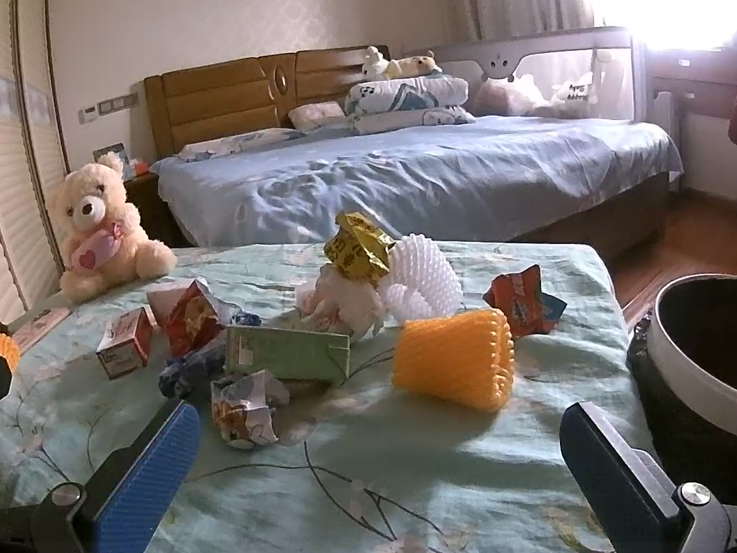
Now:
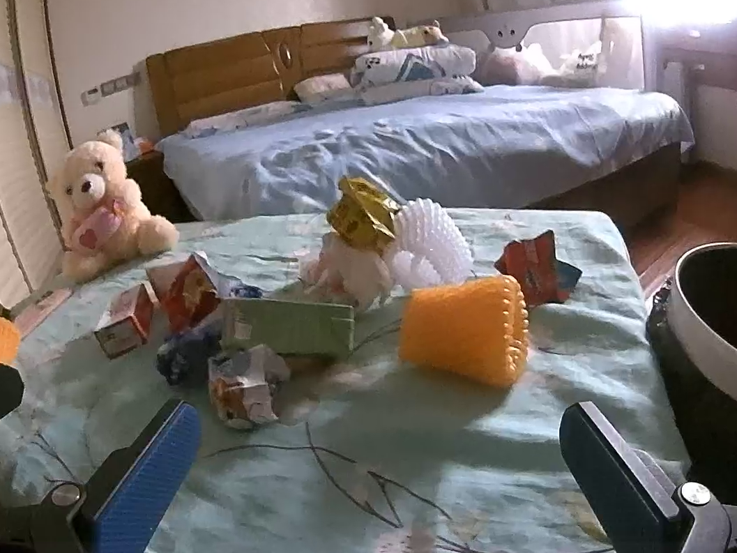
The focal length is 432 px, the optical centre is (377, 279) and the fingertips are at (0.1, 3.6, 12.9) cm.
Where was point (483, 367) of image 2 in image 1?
[471, 393]
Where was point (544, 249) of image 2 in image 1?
[530, 282]
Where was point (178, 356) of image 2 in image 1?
[181, 379]
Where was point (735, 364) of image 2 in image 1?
[711, 390]
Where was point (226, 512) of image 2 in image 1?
[228, 525]
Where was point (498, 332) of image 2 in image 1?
[486, 362]
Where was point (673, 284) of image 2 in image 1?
[653, 315]
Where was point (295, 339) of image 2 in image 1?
[294, 365]
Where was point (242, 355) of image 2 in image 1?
[245, 379]
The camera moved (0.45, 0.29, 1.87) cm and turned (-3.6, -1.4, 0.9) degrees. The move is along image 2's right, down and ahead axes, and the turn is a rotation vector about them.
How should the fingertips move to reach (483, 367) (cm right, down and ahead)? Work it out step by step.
Match in image 1: (471, 393)
Lens distortion: small
Without the rotation = (471, 393) rotated by (3.6, 1.4, -0.9) degrees = (482, 363)
Shift in y = 363 − 367 = -4 px, too small to triangulate
Depth ≈ 25.0 cm
Right of the camera ≈ 6.4 cm
Down from the camera ≈ 5.3 cm
From the fingertips = (right, down, depth) − fingertips = (6.4, 5.3, 25.0) − (0.1, 3.6, 12.9) = (6.3, 1.7, 12.1) cm
If I closed now, would that point be between the fingertips? no
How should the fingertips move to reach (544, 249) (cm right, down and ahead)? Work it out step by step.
Match in image 1: (530, 282)
Lens distortion: small
Without the rotation = (530, 282) rotated by (3.6, 1.4, -0.9) degrees = (542, 252)
Shift in y = 252 − 249 = 3 px, too small to triangulate
Depth ≈ 32.8 cm
Right of the camera ≈ 13.4 cm
Down from the camera ≈ -2.4 cm
From the fingertips = (right, down, depth) − fingertips = (13.4, -2.4, 32.8) − (0.1, 3.6, 12.9) = (13.3, -6.0, 19.9) cm
If I closed now, would that point be between the fingertips? no
